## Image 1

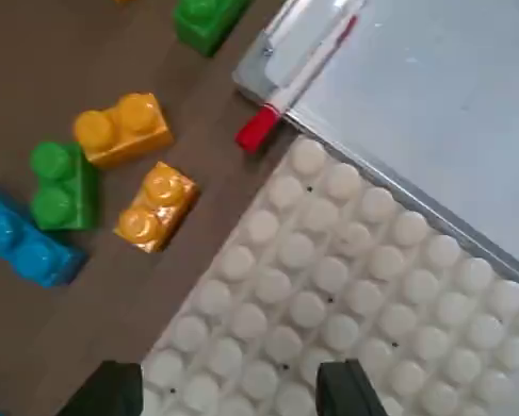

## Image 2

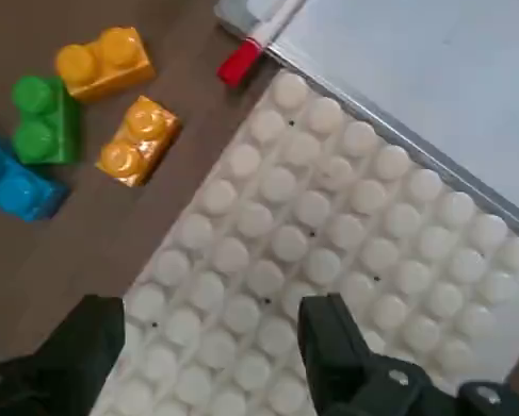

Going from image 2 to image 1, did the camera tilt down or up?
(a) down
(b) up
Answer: b
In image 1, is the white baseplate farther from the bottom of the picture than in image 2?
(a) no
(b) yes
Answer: a
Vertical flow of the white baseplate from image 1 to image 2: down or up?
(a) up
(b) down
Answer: a
